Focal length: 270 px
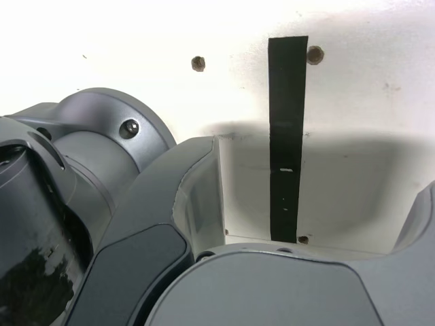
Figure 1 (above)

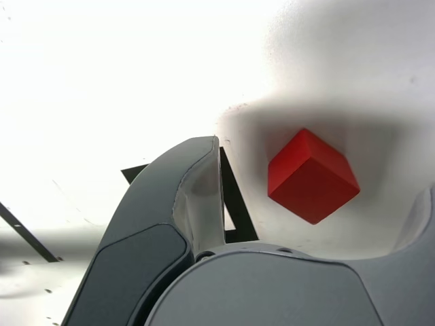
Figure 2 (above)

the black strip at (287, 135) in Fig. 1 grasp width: 19 mm.
